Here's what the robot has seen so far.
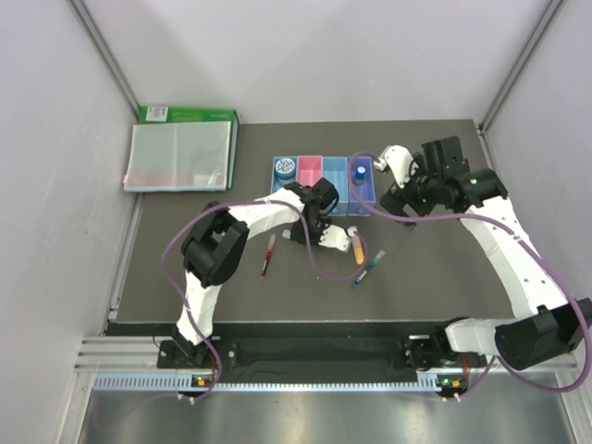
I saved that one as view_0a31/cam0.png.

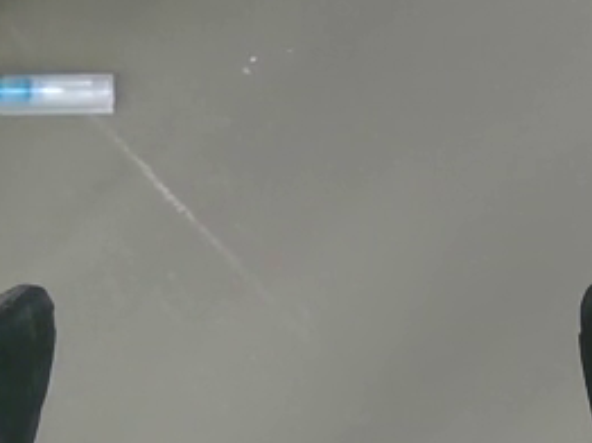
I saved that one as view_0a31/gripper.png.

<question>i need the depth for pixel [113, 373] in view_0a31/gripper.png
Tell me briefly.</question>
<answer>0.377 m from the camera.</answer>
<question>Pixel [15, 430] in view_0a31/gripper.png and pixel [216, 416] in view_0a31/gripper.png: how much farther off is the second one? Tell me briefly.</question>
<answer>Around 0.257 m deeper.</answer>
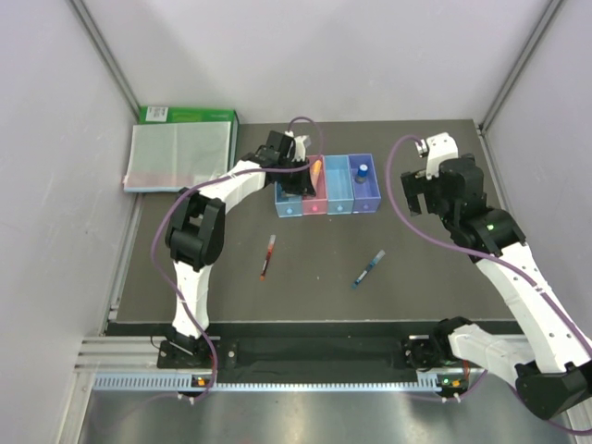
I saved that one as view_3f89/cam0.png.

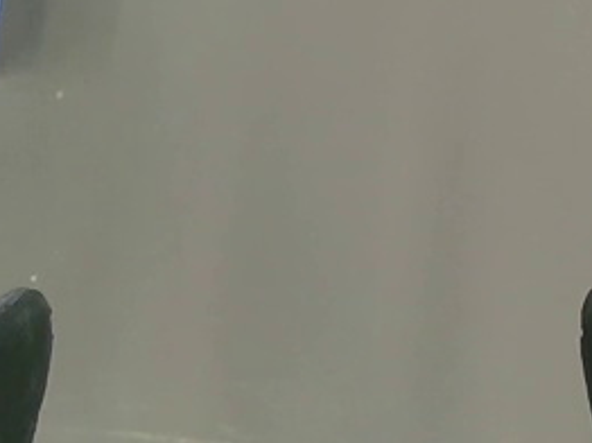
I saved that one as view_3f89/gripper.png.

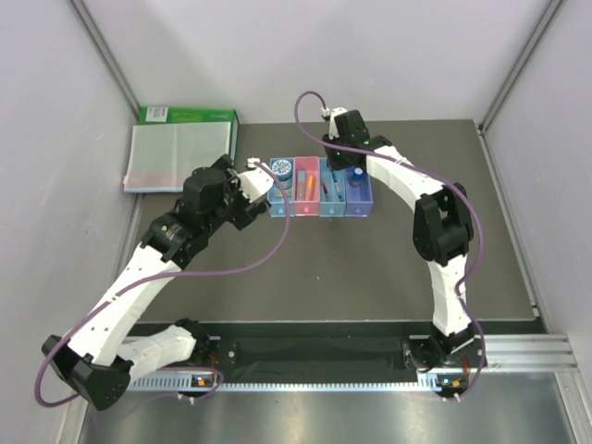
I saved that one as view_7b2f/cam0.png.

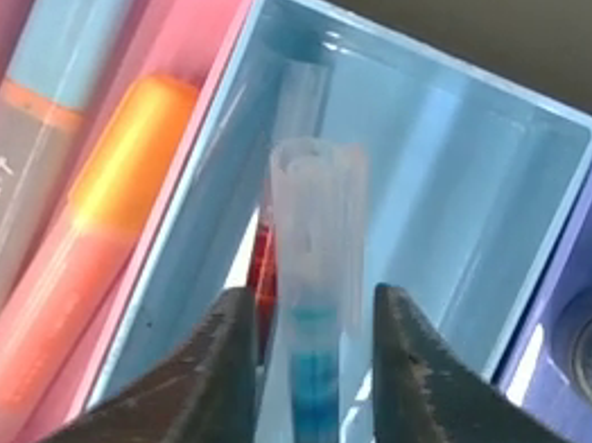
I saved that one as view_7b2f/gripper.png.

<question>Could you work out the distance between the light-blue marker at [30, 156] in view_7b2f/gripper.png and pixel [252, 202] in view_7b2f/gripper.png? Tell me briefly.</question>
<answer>~0.060 m</answer>
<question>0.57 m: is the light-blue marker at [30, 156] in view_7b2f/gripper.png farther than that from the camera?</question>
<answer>No.</answer>
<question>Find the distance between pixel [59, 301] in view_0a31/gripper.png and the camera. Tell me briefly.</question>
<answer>Roughly 0.363 m from the viewpoint.</answer>
